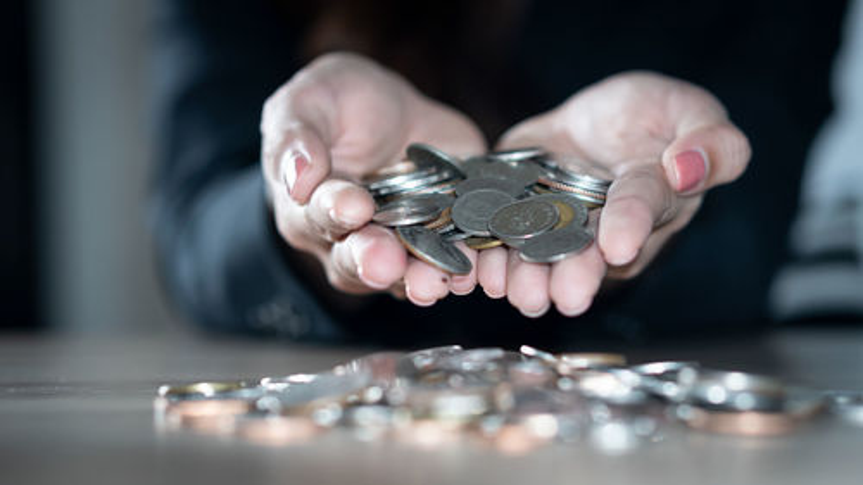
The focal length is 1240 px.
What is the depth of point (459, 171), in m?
0.372
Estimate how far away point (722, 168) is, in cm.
34.1
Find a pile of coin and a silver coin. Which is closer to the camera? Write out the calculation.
Pile of coin: pixel (497, 403), depth ≈ 27.5 cm
Silver coin: pixel (415, 183), depth ≈ 36.4 cm
Compare the depths: 27.5 < 36.4
Closer: pile of coin
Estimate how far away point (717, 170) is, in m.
0.340
